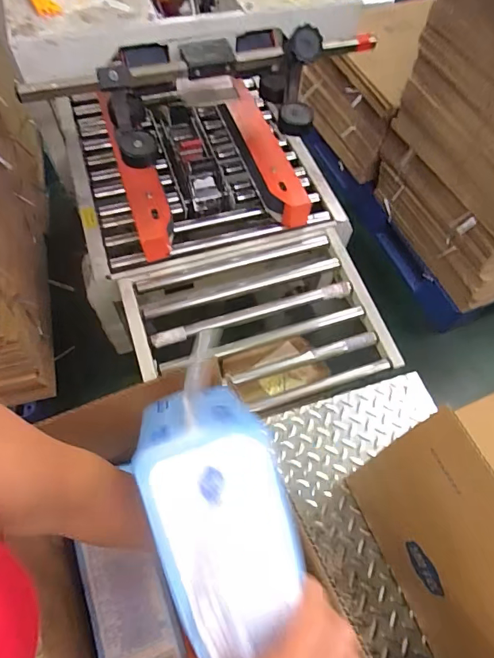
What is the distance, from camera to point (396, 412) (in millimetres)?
902

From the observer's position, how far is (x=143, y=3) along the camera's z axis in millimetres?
806

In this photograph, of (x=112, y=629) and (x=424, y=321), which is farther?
(x=424, y=321)

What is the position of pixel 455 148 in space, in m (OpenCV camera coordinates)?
(0.575, -0.498, 1.159)

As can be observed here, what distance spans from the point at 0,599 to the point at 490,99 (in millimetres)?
1249

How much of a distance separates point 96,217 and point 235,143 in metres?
0.474

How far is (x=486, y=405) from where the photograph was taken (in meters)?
0.580

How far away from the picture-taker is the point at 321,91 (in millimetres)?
1569

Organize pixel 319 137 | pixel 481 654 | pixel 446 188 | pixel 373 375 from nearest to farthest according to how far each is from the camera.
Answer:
pixel 481 654 < pixel 373 375 < pixel 446 188 < pixel 319 137

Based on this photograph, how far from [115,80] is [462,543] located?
2.976ft

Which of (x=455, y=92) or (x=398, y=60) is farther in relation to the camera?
(x=398, y=60)

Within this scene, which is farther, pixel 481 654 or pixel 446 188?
pixel 446 188

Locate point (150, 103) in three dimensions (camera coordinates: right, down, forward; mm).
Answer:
(-289, -675, 1256)

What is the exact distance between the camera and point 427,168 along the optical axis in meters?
1.293

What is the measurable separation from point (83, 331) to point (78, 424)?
122.9 centimetres

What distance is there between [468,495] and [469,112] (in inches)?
39.66

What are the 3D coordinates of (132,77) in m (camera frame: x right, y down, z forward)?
(-0.213, -0.469, 0.784)

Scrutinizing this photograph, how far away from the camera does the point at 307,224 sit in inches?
44.98

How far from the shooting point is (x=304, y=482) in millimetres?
846

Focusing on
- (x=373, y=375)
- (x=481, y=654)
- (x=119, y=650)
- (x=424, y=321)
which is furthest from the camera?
(x=424, y=321)

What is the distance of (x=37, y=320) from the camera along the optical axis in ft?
3.655

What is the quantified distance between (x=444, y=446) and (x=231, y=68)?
76.7cm

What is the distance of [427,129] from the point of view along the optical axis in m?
1.228
